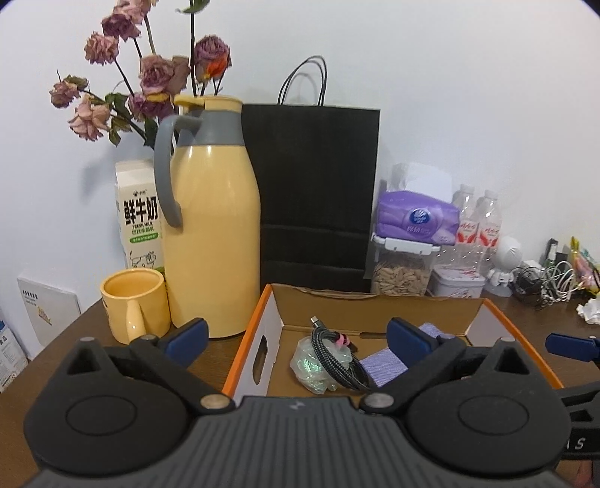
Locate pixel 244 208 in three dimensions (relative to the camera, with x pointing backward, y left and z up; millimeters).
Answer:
(-333, 65, 50)

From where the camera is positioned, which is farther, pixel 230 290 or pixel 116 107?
pixel 116 107

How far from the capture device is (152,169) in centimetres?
41.2

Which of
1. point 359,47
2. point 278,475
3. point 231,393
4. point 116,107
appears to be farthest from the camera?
point 359,47

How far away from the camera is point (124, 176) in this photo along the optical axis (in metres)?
0.376

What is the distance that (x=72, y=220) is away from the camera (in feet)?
1.948

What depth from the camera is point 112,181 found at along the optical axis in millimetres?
556

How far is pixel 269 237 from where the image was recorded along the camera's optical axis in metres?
0.466

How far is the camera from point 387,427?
4.9cm

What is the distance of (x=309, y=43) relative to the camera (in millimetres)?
443

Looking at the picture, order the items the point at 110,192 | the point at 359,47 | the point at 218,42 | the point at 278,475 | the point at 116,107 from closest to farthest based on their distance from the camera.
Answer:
the point at 278,475 → the point at 218,42 → the point at 116,107 → the point at 359,47 → the point at 110,192

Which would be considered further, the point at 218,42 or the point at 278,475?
the point at 218,42

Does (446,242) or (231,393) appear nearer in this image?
(231,393)

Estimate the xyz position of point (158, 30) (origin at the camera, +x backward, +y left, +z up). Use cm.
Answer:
(-43.1, 31.9, 50.2)

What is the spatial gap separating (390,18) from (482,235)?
49.5cm

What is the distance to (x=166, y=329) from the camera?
35.3cm

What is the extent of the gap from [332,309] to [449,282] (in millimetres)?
231

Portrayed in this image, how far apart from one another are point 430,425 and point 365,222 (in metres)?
0.406

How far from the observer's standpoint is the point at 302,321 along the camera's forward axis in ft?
1.264

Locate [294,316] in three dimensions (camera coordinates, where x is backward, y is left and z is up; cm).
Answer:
(-38.3, 0.5, -9.1)

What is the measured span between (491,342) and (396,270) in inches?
7.78

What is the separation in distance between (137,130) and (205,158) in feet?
0.721

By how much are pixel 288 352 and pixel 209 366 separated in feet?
0.331
